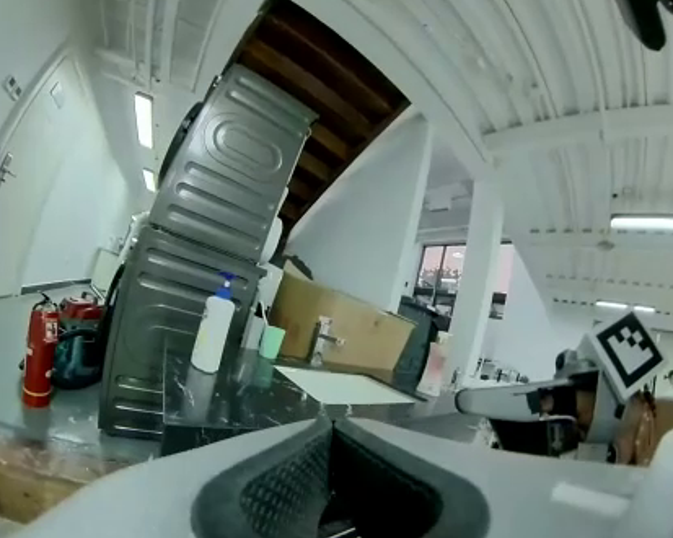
What's the range from the camera to pixel (532, 343)? In feet, please. Return JSON.
Answer:
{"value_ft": 16.0}
Depth reading at pixel (258, 263)? In feet, please. Return JSON.
Answer:
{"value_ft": 3.4}
Compare the depth of pixel (466, 455) and pixel (118, 206). Which is farther? Return JSON.
Answer:
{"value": "pixel (118, 206)"}
How far away from the viewer does pixel (276, 191) sit? In feet, please. Return JSON.
Answer:
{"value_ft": 3.5}
Depth estimate for pixel (183, 95), please. In feet, please. Return JSON.
Answer:
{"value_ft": 6.5}
Pixel (367, 183) is how far from the camera? In feet, please. Return JSON.
Answer:
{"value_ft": 7.0}
